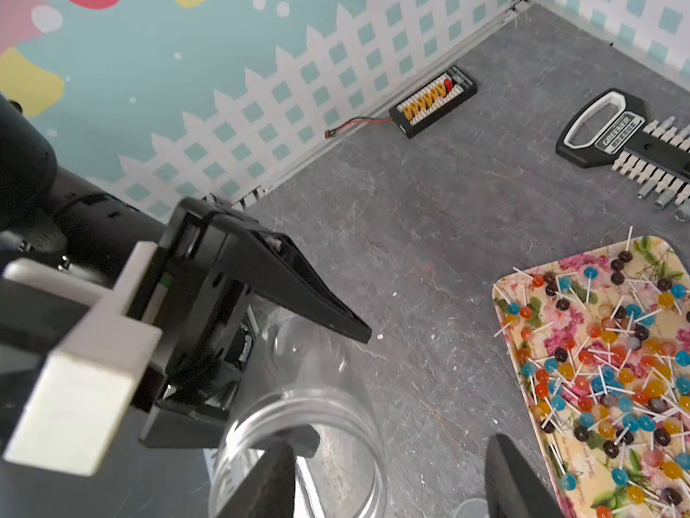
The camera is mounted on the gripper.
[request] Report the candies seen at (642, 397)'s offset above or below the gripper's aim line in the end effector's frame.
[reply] For the arm to point straight at the candies seen at (642, 397), its up/down shift in the tool frame is 21.1 centimeters down.
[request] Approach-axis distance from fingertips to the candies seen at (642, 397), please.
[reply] It's 23.0 centimeters.
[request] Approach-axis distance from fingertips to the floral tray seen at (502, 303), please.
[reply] It's 34.7 centimeters.
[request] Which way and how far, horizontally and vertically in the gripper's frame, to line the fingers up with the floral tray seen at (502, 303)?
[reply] The gripper should go 14.8 centimeters right and 17.9 centimeters down.
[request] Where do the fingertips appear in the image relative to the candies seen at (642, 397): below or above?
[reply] In the image, the fingertips are below the candies seen at (642, 397).
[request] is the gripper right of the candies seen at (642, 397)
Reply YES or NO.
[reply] NO
